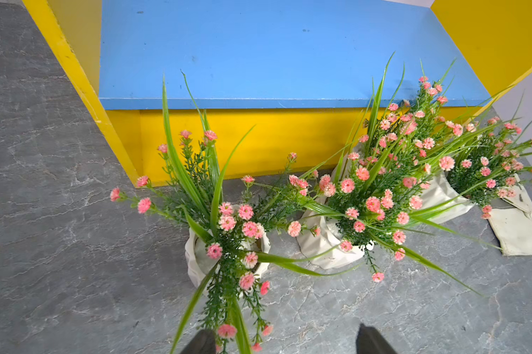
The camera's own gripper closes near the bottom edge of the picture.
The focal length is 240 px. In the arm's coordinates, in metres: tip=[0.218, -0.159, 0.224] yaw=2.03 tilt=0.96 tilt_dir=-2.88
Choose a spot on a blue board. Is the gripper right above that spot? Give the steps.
Blue board: at (285, 53)
Where the gripper would land: (234, 337)
Offset right in the picture: about 0.020 m
Offset up in the picture: about 0.273 m
Picture right, in the arm's axes = (cos(yaw), sin(yaw)) = (cos(2.03), sin(2.03)) = (-0.443, 0.896)
Picture up, in the arm's axes = (-sin(yaw), cos(yaw)) = (-0.896, -0.443)
Move = offset right * picture right + offset up * picture up = 0.020 * (-0.443, 0.896) + 0.273 * (-0.896, -0.443) = (-0.253, -0.103) m
New position = tip + move = (0.218, -0.159) + (-0.253, -0.103) = (-0.035, -0.262) m
Length of the move = sqrt((-0.253)^2 + (-0.103)^2) = 0.273 m
Lined up (within 0.02 m)? 0.273 >= 0.02, so no
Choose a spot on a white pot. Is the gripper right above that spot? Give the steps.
White pot: at (200, 263)
Where the gripper would land: (234, 337)
Offset right in the picture: about -0.045 m
Offset up in the picture: about 0.061 m
Picture right, in the arm's axes = (cos(yaw), sin(yaw)) = (cos(2.03), sin(2.03)) = (-0.443, 0.896)
Picture up, in the arm's axes = (-sin(yaw), cos(yaw)) = (-0.896, -0.443)
Move = offset right * picture right + offset up * picture up = -0.045 * (-0.443, 0.896) + 0.061 * (-0.896, -0.443) = (-0.035, -0.067) m
New position = tip + move = (0.218, -0.159) + (-0.035, -0.067) = (0.183, -0.226) m
Length of the move = sqrt((-0.035)^2 + (-0.067)^2) = 0.076 m
Lined up (within 0.02 m)? 0.076 >= 0.02, so no
